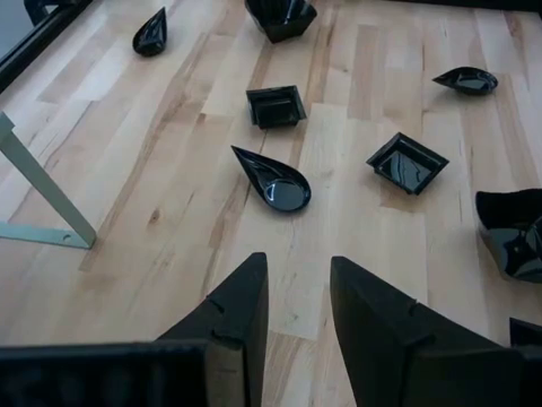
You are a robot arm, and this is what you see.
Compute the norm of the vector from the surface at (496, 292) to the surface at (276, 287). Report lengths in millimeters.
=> 186
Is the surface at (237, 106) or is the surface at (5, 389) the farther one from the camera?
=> surface at (237, 106)
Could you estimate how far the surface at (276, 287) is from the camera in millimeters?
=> 313
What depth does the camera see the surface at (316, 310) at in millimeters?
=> 301
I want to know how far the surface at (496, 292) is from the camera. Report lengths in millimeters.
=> 307
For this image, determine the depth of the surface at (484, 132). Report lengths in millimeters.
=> 419
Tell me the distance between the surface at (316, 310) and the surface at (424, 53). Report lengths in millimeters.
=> 404
